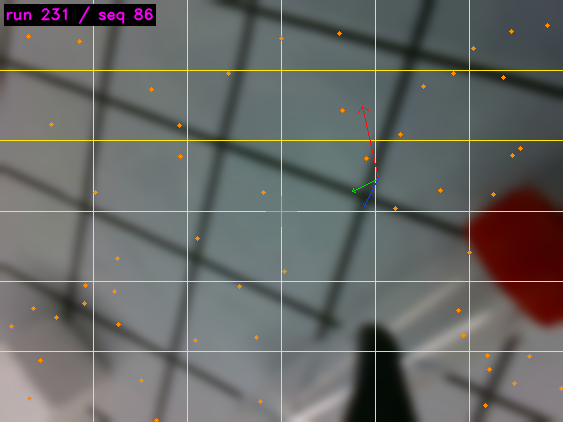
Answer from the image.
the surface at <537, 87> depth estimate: 155 millimeters
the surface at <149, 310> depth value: 224 millimeters
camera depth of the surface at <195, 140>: 206 millimeters
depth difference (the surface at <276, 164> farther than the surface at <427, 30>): 29 millimeters
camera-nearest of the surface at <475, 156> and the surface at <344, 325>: the surface at <475, 156>
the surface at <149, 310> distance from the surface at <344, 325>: 84 millimeters
